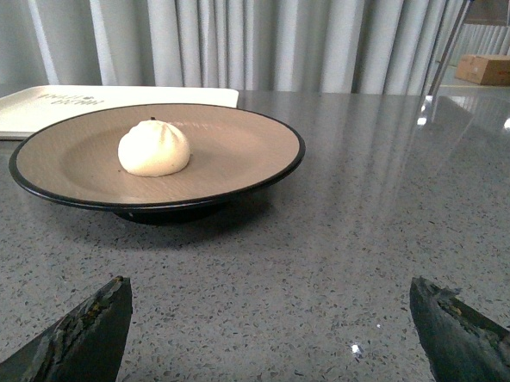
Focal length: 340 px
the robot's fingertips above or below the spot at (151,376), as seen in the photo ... Above
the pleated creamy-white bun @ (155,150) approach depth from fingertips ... 0.18 m
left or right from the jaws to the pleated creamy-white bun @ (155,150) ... Left
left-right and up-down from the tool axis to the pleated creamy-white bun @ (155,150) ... 0.07 m left; 0.02 m down
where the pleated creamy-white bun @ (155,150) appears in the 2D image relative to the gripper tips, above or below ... Above
